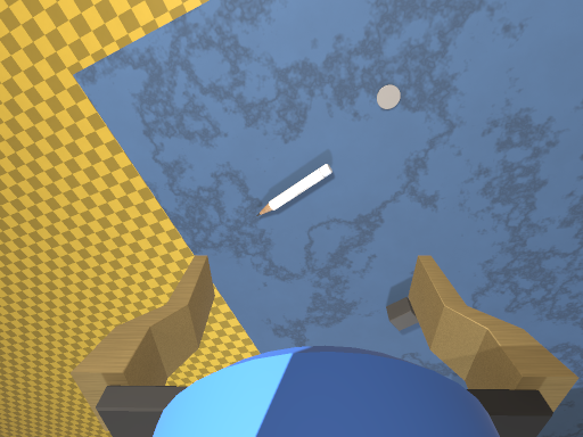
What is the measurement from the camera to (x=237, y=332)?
5.950 ft

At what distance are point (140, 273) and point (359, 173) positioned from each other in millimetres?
1549

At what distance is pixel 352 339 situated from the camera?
0.557m

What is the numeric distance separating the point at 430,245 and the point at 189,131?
14.05 inches

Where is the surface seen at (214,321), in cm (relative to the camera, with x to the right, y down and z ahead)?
(-42.9, 57.6, 178.1)

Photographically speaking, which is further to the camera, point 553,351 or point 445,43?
point 553,351

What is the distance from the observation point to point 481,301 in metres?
0.491

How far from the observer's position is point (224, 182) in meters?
0.424

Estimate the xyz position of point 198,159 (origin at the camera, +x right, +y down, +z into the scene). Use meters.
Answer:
(-0.119, -0.075, 0.410)

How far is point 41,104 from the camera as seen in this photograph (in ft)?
4.055

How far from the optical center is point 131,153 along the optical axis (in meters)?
0.413

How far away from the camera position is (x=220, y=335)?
183.5cm

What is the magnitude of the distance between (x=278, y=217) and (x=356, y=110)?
6.82 inches

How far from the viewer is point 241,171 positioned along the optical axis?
0.414 m

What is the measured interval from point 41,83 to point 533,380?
1.596 meters

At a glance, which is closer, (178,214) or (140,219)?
(178,214)

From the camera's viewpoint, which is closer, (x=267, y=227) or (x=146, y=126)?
(x=146, y=126)
